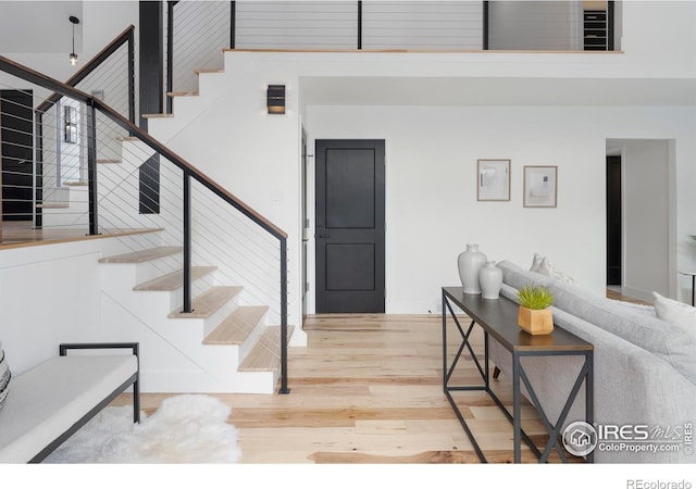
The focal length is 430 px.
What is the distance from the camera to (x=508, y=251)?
556 centimetres

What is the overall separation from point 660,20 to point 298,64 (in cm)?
350

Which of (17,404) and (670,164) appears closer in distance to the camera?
(17,404)

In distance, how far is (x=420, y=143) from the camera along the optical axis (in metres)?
5.45

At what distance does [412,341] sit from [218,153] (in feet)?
8.85

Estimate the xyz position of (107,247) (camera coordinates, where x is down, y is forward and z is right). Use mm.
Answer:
(20, 3109, -1747)

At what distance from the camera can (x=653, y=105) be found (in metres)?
5.45

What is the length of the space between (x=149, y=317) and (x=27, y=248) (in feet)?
3.22

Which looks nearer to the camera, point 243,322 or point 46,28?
point 243,322

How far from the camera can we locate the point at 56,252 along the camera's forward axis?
2498mm

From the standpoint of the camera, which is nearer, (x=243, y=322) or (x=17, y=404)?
(x=17, y=404)

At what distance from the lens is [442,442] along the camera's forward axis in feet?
7.75

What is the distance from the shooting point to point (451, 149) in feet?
17.9

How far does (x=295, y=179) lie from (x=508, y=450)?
2973 millimetres

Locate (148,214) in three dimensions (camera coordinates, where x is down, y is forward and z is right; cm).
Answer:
(-30, 428, -199)

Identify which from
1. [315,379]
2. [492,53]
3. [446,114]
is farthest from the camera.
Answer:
[446,114]

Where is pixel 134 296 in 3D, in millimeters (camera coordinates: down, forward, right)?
(366, 3033, -1512)

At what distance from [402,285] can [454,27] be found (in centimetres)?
339

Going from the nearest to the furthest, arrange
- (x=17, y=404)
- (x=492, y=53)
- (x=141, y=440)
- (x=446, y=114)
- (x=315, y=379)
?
(x=17, y=404) → (x=141, y=440) → (x=315, y=379) → (x=492, y=53) → (x=446, y=114)

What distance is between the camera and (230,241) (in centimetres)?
430

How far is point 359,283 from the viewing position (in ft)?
18.0

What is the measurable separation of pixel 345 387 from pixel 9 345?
2.02 meters

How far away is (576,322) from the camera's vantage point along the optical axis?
2074mm
